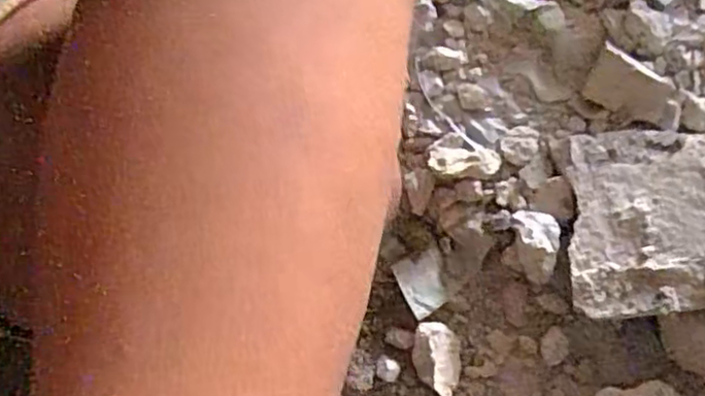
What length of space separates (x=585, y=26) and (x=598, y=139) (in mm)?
112

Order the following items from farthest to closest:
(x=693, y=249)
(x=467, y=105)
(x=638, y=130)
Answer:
(x=467, y=105)
(x=638, y=130)
(x=693, y=249)

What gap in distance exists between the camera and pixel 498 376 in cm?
57.2

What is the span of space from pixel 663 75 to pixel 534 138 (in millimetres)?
125

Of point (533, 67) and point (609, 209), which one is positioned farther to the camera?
point (533, 67)

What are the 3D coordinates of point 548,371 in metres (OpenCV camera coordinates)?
(0.161, 0.143, 0.565)

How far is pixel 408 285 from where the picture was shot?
0.587 meters

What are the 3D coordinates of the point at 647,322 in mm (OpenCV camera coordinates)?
(240, 101, 550)

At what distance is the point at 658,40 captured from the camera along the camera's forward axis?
57.8 centimetres

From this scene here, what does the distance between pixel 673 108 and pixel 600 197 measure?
104 millimetres

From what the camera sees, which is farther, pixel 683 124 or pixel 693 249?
pixel 683 124

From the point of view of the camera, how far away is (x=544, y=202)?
0.567m

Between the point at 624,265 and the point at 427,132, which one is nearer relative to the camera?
the point at 624,265

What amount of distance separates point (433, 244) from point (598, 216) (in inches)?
5.59

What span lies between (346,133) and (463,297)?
44.7cm

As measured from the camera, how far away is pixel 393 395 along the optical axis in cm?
58.2

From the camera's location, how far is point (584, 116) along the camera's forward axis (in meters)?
0.595

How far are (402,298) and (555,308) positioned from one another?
128mm

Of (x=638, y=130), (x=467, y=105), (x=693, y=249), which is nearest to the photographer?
(x=693, y=249)

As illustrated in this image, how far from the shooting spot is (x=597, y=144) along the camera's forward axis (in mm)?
560

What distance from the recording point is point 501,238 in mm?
571

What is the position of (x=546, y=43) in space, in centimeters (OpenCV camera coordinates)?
(17.4, -13.8, 60.9)

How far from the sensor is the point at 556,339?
1.855 feet
